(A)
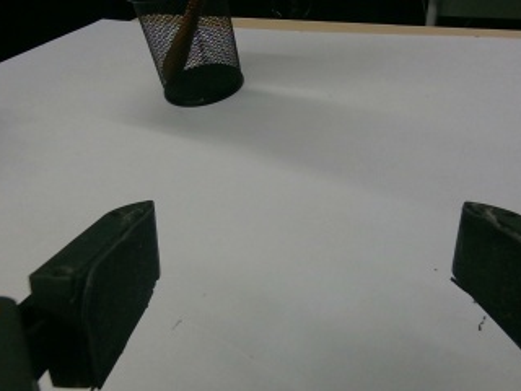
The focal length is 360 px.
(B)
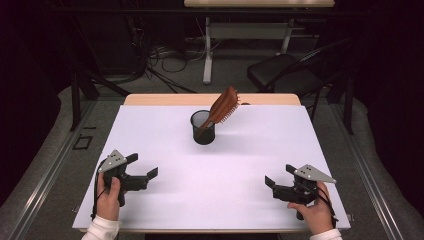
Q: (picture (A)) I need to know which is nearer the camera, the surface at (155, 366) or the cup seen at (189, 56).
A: The surface at (155, 366).
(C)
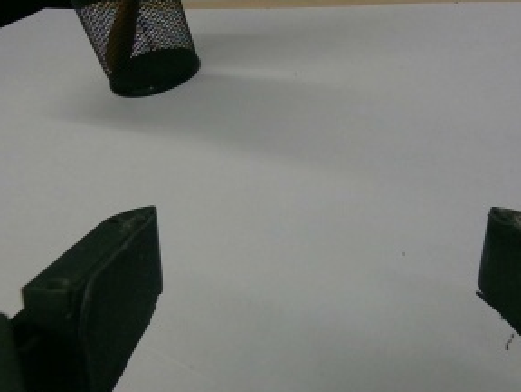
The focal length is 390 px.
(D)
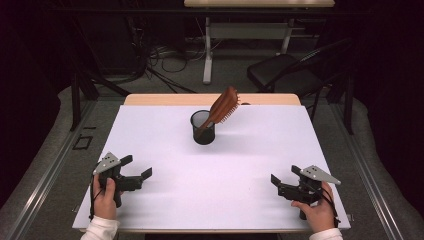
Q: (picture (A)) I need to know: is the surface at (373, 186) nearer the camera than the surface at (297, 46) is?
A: Yes.
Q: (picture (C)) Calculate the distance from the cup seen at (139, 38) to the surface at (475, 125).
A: About 25 centimetres.
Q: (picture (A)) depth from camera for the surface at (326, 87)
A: About 33 centimetres.
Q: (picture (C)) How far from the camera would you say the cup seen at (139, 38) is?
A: About 31 centimetres.
